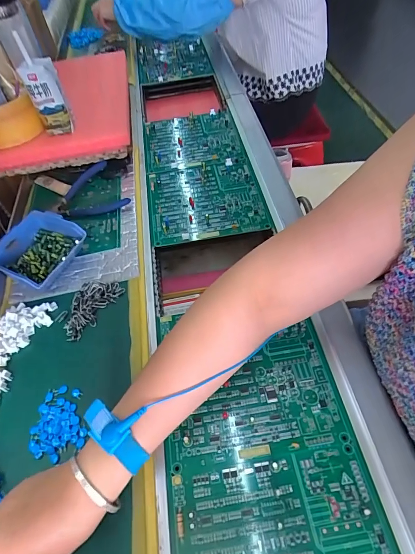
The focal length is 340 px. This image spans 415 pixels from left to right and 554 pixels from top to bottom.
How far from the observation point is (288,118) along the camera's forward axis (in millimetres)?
1036

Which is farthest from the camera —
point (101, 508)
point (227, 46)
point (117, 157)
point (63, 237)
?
point (227, 46)

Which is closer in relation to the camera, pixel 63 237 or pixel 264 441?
pixel 264 441

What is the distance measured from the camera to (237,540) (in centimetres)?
29.8

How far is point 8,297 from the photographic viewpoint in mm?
463

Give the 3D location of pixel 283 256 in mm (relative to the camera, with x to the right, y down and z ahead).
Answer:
(69, -19, 308)

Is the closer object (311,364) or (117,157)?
(311,364)

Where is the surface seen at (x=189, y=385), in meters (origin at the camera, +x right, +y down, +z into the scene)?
(-0.016, 0.094, 0.296)

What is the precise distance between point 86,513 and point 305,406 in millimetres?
225

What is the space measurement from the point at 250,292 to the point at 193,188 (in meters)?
0.330

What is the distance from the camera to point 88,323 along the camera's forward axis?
42.5cm

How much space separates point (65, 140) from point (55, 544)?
0.534 m

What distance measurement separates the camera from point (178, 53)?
910 mm

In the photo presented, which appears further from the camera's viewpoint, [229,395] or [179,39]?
[179,39]

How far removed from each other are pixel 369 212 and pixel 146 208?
1.220ft

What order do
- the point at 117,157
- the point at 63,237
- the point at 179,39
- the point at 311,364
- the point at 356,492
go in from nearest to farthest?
1. the point at 356,492
2. the point at 311,364
3. the point at 63,237
4. the point at 117,157
5. the point at 179,39

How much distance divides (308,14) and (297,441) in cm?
102.7

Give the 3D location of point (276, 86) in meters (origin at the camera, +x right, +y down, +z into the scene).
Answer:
(0.197, -0.540, 0.961)

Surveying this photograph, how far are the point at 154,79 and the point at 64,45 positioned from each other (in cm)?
33.8

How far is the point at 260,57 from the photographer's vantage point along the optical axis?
0.937m

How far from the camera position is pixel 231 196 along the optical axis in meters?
0.562

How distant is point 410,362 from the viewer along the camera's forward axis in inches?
10.95

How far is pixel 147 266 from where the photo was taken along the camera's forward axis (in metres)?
0.482
